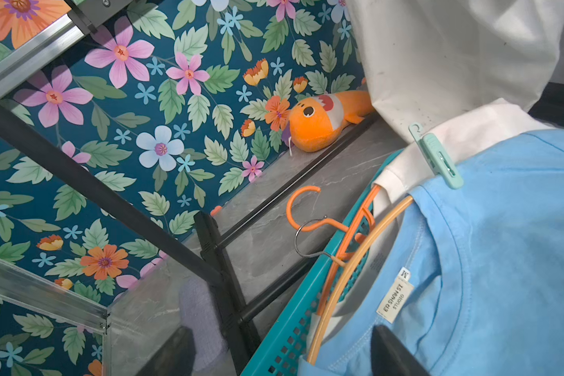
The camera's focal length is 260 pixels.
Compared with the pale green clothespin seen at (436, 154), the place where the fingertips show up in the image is lower.
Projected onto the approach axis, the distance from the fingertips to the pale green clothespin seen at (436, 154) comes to 0.19m.
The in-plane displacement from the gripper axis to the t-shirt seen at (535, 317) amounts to 0.17m right and 0.06m down.
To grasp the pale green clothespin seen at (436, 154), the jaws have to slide right.
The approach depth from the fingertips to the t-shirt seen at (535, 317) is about 0.06m.
